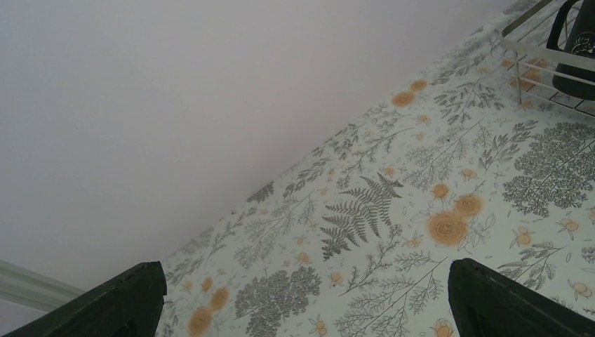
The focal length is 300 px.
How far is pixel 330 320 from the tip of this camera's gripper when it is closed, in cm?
31.0

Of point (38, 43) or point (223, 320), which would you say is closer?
point (38, 43)

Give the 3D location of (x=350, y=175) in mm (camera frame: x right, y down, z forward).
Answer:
(83, 13, 491)

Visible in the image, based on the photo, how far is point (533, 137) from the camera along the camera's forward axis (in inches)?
15.85

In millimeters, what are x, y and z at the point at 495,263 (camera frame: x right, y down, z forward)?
(216, 105, 330)

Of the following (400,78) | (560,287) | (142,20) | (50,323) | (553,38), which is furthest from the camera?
(400,78)

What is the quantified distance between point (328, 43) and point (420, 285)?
35.8 cm

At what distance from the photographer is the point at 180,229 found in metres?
0.524

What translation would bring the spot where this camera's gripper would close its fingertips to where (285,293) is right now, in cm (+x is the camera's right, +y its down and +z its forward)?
(-1.9, 13.5, 31.4)

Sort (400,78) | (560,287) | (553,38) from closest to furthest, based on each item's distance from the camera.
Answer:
(560,287), (553,38), (400,78)

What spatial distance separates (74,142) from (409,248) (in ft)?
1.447

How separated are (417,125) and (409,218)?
0.174m

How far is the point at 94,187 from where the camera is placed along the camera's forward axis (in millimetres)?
419

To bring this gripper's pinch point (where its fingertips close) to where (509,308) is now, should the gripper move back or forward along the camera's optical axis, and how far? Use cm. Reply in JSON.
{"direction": "back", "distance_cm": 2.9}

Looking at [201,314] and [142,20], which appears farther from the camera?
[201,314]

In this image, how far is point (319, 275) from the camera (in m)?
0.405

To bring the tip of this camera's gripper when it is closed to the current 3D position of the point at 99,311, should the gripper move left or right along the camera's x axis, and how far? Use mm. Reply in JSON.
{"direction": "left", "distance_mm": 47}

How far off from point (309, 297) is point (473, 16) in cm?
57.9

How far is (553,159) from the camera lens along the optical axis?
1.226 feet

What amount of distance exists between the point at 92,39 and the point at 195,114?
14.3 cm

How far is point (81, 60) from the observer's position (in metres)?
0.337

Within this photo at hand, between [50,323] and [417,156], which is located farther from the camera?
[417,156]

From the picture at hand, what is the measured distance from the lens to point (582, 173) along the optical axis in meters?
0.351

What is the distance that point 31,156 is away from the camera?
0.365 m

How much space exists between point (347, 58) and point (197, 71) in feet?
0.783

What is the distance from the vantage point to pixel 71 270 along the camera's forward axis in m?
0.469

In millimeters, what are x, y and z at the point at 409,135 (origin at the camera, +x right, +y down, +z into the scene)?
(180, -53, 493)
